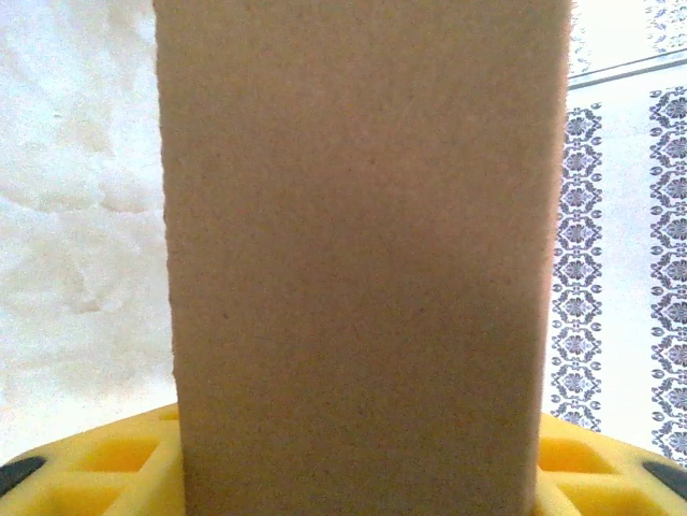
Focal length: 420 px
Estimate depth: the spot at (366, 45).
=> about 0.050 m
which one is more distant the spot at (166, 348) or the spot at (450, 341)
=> the spot at (166, 348)
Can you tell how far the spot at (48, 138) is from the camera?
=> about 0.165 m
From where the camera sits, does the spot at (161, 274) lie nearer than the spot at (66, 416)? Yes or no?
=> no
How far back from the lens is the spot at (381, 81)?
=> about 0.050 m
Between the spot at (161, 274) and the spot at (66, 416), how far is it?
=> about 0.070 m
